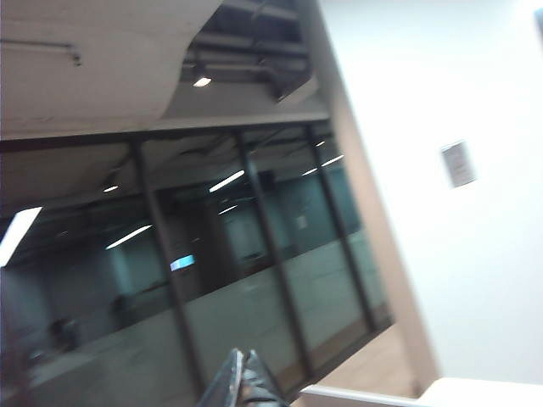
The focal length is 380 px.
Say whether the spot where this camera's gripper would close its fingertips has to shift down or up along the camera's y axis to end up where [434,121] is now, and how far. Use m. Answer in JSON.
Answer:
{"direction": "up", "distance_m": 0.475}

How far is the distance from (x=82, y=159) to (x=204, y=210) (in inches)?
42.25

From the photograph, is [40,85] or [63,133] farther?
[63,133]

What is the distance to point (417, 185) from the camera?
2.12 metres

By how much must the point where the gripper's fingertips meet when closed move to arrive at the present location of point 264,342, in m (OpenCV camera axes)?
(-0.097, 1.179, 3.267)

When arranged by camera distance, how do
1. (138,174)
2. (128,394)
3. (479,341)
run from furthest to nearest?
(138,174)
(128,394)
(479,341)

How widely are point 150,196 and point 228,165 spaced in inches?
35.97

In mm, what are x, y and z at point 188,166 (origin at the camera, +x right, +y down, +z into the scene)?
(-813, -332, 3579)

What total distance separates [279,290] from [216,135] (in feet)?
5.24

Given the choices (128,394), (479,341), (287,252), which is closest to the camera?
(479,341)

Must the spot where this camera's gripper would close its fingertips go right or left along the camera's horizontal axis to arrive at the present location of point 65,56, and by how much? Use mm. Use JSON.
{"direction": "left", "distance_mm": 1087}

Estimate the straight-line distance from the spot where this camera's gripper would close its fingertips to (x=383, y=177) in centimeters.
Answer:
217.9

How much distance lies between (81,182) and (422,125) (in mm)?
2572

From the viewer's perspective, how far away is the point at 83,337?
270.2cm

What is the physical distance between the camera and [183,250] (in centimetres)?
324.3

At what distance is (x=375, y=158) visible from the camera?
219.8 centimetres

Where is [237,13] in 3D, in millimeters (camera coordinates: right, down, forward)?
(-290, -1427, 2922)

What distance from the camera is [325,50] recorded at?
7.934 ft

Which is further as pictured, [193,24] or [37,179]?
[37,179]

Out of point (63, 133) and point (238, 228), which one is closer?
point (63, 133)

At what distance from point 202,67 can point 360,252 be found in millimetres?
2636

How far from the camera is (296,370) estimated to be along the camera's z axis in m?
3.49

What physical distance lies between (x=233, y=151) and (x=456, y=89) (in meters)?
2.33

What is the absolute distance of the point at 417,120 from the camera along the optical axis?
2131 mm

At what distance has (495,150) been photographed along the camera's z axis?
2007 millimetres

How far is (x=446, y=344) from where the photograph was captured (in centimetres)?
205.1

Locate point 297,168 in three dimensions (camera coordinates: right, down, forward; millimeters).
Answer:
(235, -383, 4330)
